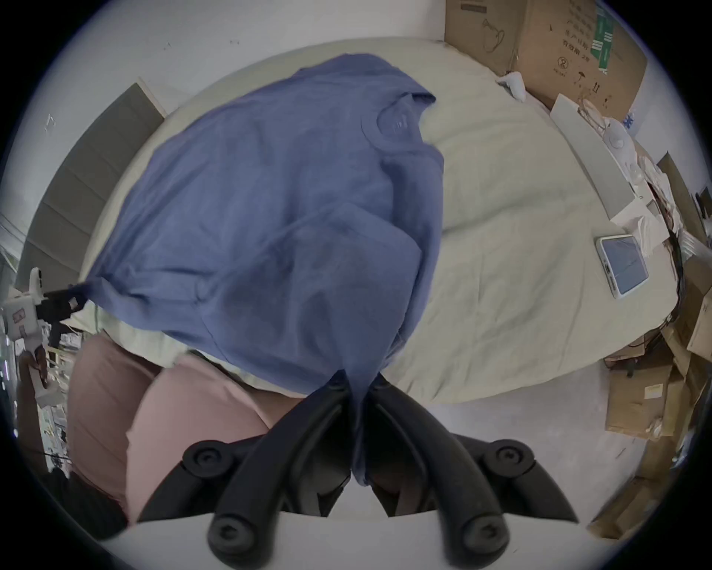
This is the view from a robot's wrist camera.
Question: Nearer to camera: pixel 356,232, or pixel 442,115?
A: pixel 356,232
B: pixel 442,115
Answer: A

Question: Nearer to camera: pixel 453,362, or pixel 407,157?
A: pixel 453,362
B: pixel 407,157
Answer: A

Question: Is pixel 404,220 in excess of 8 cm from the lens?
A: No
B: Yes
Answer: B

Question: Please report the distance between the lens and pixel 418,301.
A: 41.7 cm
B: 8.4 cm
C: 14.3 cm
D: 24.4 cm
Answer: C

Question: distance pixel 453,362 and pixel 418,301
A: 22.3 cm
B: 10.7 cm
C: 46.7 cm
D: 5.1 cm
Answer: D

